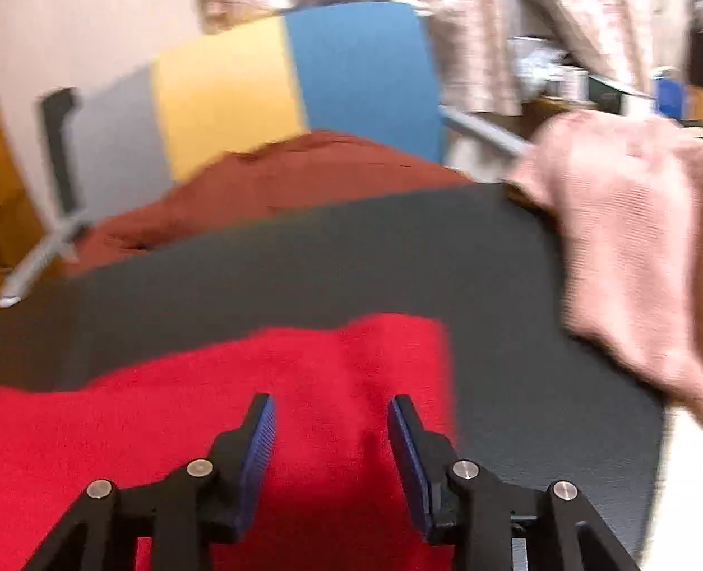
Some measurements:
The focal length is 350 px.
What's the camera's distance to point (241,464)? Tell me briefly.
About 0.077 m.

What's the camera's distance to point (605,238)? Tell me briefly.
About 0.225 m.

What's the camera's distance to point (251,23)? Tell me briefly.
About 0.703 m.

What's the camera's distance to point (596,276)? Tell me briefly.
About 0.213 m.

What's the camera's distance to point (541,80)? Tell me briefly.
About 0.886 m.

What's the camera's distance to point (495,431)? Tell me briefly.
About 0.166 m.

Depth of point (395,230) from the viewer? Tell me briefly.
Looks like 0.343 m.

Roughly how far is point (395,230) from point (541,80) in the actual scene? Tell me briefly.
approx 1.039 m

